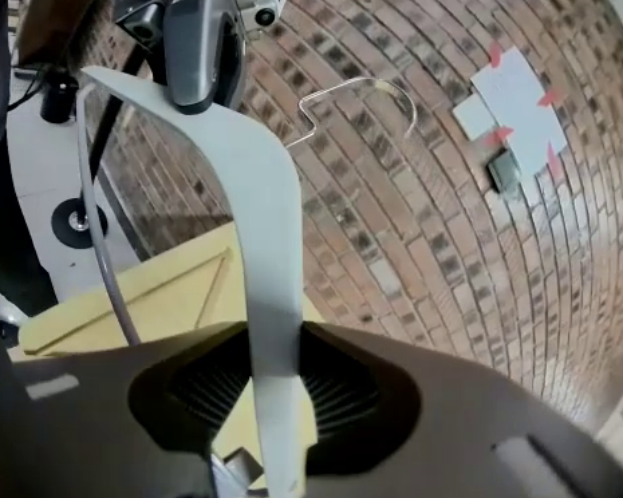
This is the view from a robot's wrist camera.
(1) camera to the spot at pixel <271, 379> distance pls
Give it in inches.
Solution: 3.8
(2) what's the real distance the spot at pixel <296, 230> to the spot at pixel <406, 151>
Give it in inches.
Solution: 19.2
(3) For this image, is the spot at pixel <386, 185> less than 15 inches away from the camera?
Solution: No
